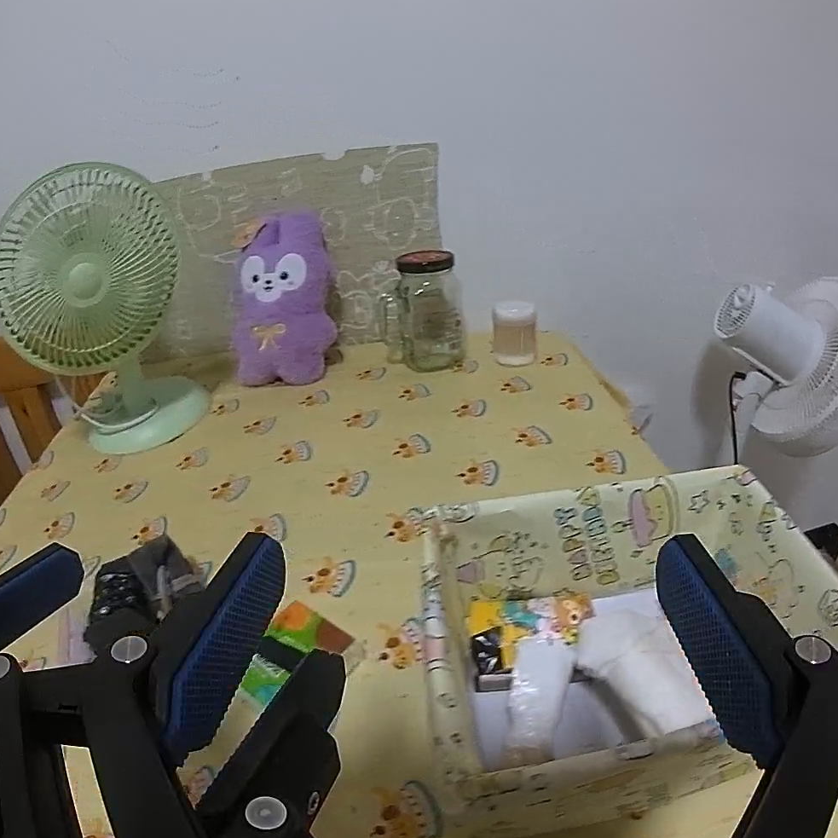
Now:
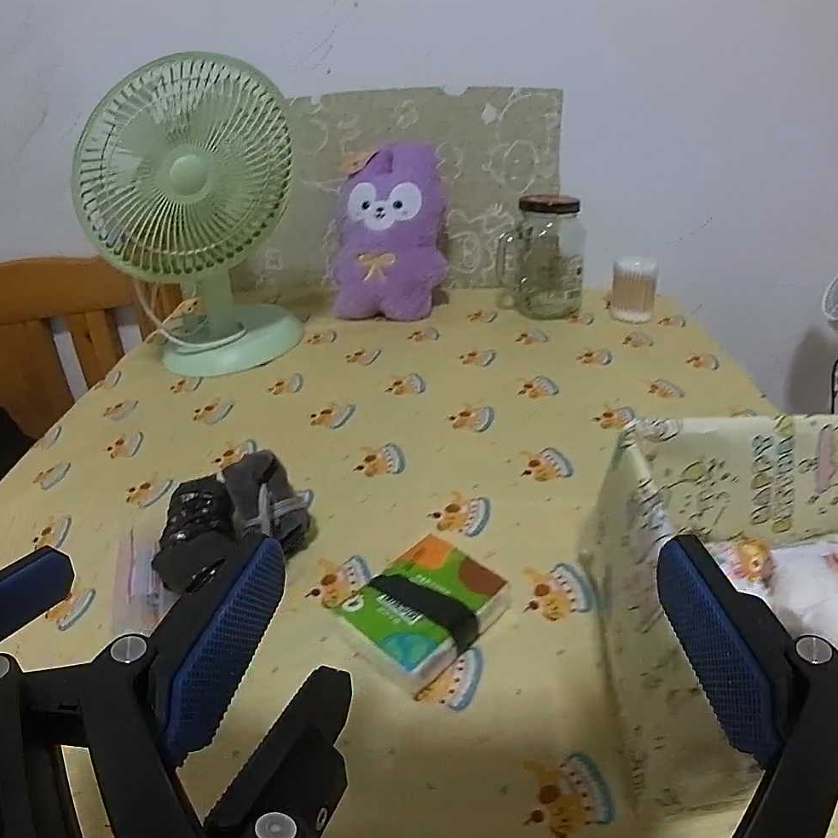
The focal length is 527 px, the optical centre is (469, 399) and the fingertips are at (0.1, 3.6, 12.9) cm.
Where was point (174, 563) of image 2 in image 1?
[100, 635]
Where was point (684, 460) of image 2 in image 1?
[488, 535]
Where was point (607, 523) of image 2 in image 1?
[423, 592]
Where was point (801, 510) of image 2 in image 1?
[625, 563]
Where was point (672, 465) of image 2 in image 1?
[477, 540]
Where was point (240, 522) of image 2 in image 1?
[150, 596]
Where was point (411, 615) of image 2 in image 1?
[275, 669]
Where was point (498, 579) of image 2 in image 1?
[347, 637]
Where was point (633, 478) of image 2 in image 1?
[421, 564]
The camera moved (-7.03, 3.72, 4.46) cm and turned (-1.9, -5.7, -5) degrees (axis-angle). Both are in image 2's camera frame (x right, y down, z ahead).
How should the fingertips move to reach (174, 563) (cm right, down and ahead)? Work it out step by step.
Same point in image 1: (100, 635)
Lens distortion: too large to triangulate
Depth: about 22.8 cm
Right of the camera: about -15.0 cm
Down from the camera: about 8.4 cm
From the fingertips = (right, down, depth) - fingertips = (-15.0, 8.4, 22.8) - (0.1, 3.6, 12.9) = (-15.1, 4.8, 9.9) cm
Is that point where the fingertips would close? no
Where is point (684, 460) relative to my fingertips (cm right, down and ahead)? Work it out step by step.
Same point in image 1: (488, 535)
Lens distortion: too large to triangulate
Depth: about 23.4 cm
Right of the camera: about 10.2 cm
Down from the camera: about 2.9 cm
From the fingertips = (right, down, depth) - fingertips = (10.2, 2.9, 23.4) - (0.1, 3.6, 12.9) = (10.1, -0.7, 10.5) cm
Is that point where the fingertips would close? no
